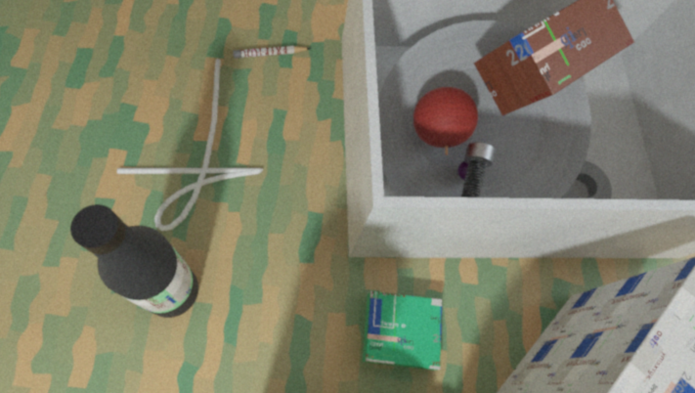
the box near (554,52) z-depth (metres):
0.481
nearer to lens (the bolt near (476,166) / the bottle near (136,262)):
bottle
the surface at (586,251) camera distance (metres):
0.575
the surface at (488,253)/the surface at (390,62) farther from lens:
surface at (390,62)
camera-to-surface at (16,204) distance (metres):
0.545
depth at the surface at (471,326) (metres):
0.557
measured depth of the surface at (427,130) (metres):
0.549
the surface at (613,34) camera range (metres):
0.508
